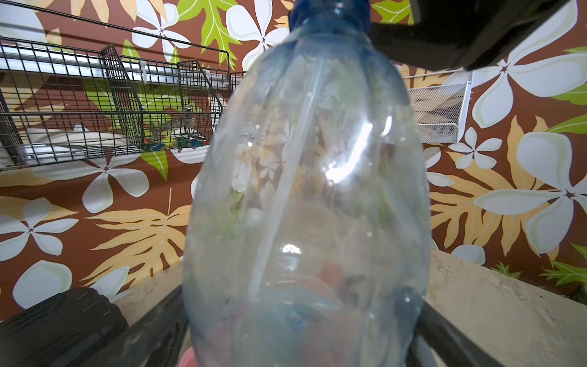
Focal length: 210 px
1. depth check: the spot at <72, 213> vs the spot at <189, 310>, which is farther
spot at <72, 213>
2. Report the depth value at the spot at <103, 213>. Answer in cm. Just the number.
38.4
3. Give me the range from the camera to the spot at <255, 219>. Answer in cm. Just the number.
6.3
4. Need depth of the spot at <120, 305> from the camera. Answer in cm. Just the number.
38.2
